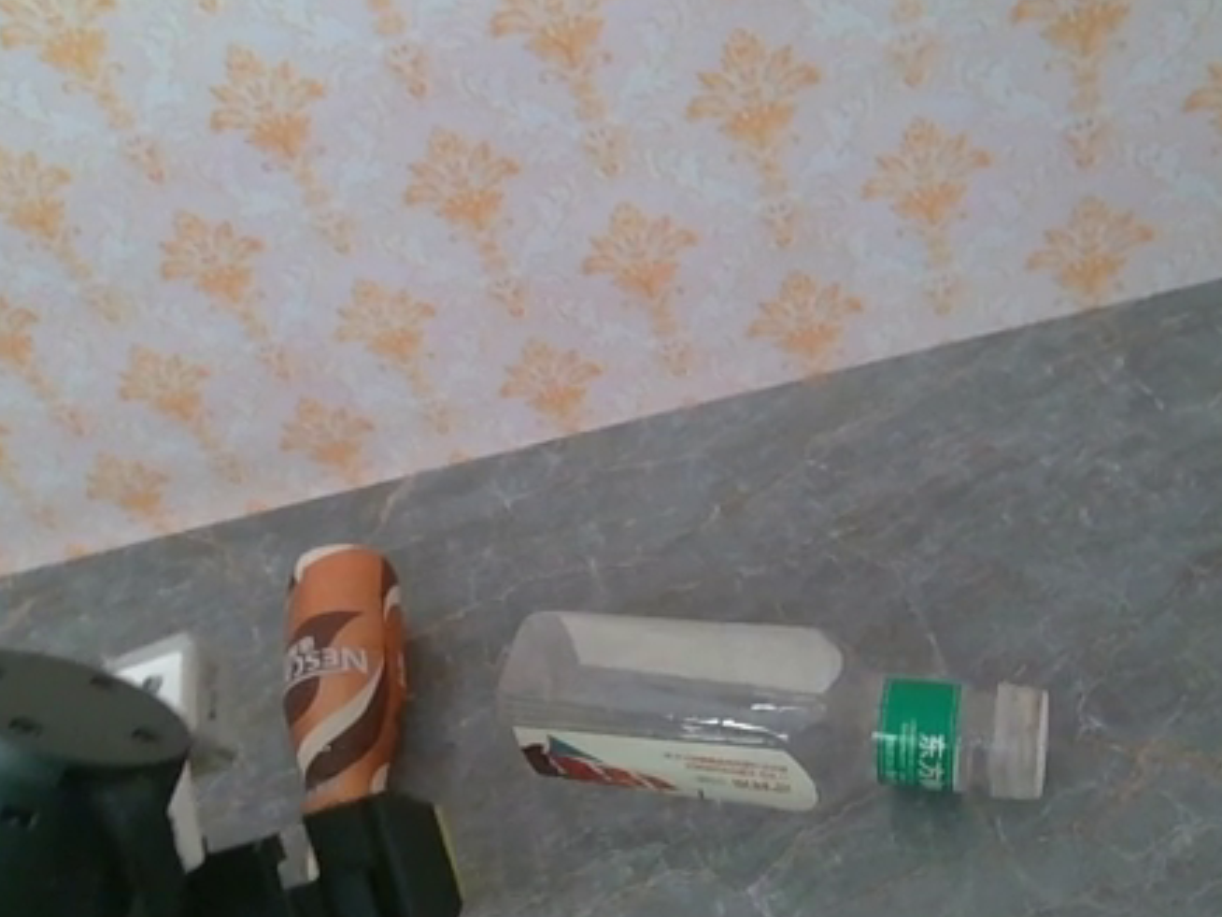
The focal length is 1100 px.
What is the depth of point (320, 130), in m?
0.51
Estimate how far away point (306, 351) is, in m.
0.61
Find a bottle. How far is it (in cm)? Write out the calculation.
Pixel: (763, 713)
Edge pixels: (499, 695), (1046, 737)
Apparent size = √((1046 - 499)² + (737 - 695)²) = 549 px
Actual size ≈ 20.3 cm
Distance = focal length · actual size / apparent size = 1100 · 20.3 / 549 = 40.7 cm
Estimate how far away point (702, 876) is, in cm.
42.8
